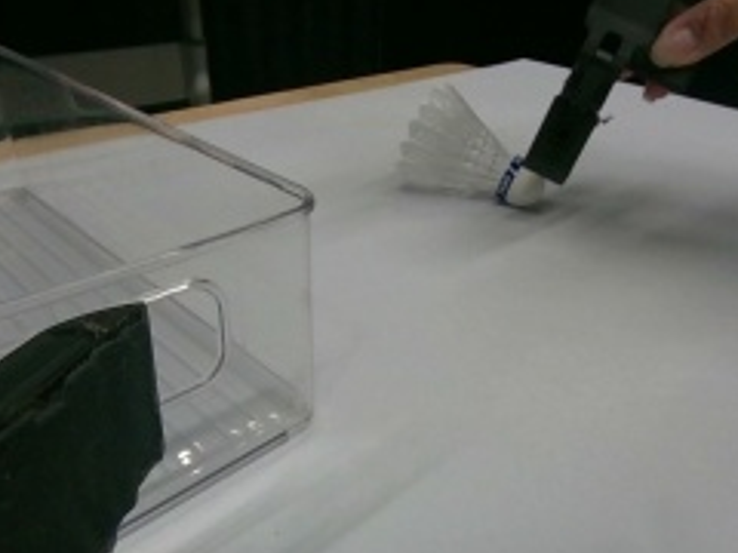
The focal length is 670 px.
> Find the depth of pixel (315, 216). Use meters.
0.365 m.
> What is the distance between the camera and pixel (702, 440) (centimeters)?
21.5 cm.
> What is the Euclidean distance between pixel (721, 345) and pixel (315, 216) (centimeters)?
21.0 cm.
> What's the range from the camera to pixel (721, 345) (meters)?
0.263 m.
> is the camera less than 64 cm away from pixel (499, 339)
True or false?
True.
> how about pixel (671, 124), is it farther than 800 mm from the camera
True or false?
False.
